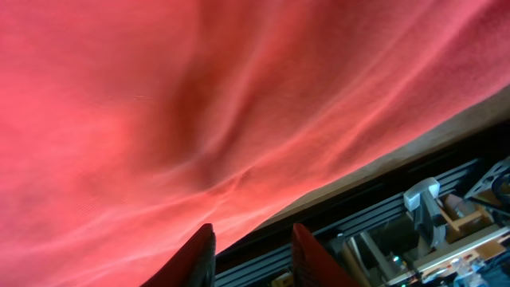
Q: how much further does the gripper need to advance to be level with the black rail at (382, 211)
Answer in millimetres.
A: 96 millimetres
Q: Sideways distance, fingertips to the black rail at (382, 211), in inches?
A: 4.2 inches right
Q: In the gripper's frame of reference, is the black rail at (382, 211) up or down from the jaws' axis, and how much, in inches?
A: 2.8 inches down
